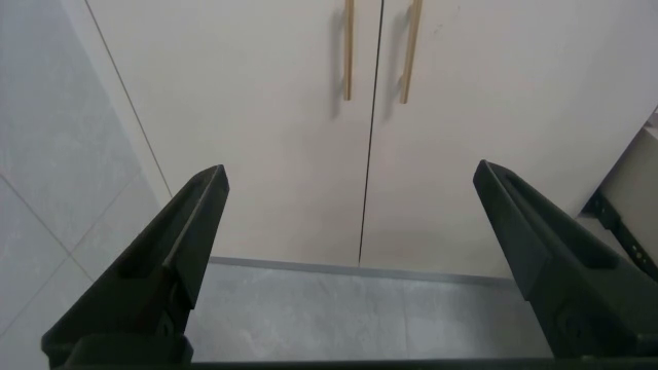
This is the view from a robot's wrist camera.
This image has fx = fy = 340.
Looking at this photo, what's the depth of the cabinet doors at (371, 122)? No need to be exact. 52 centimetres.
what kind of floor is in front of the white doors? It's a smooth grey floor that looks tiled.
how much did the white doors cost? can't tell from the photo
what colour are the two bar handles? gold / light tan
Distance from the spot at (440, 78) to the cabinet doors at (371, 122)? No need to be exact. 12 centimetres.
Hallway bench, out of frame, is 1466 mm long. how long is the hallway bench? 1466 mm
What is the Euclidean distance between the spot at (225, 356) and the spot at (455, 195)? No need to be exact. 60 centimetres.
